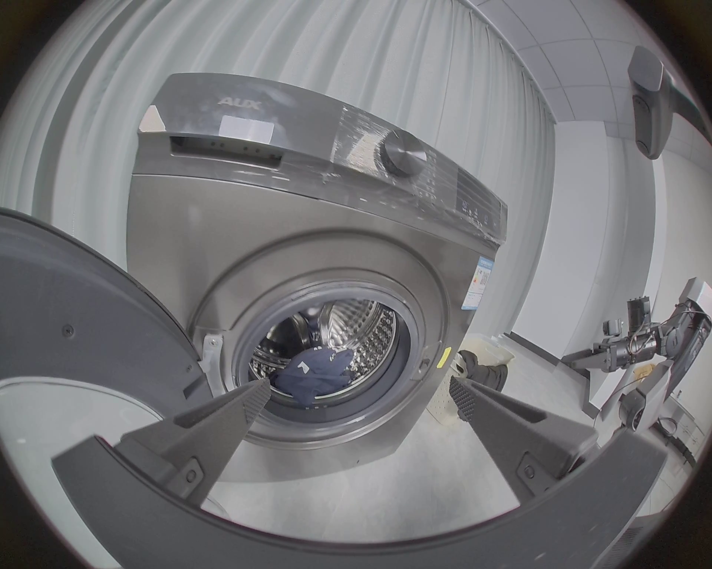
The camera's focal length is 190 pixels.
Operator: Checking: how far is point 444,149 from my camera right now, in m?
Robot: roughly 0.792 metres
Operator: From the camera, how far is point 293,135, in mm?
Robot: roughly 157 millimetres
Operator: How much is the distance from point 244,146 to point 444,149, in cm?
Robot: roughly 100.9 centimetres
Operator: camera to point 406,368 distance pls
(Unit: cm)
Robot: roughly 36.7 centimetres
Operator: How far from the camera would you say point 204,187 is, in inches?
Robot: roughly 5.9 inches
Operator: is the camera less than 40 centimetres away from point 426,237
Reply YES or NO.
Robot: YES
